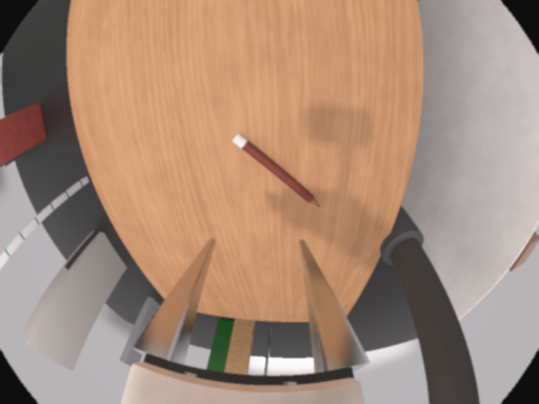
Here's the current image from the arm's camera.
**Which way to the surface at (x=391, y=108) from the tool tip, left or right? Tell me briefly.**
Hmm, right.

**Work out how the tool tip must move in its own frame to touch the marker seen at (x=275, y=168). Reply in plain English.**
Estimate: 0.6 in to the right, 0.6 in up and 4.5 in forward.

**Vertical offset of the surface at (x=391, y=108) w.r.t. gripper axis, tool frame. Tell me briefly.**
Offset is 4.1 in up.

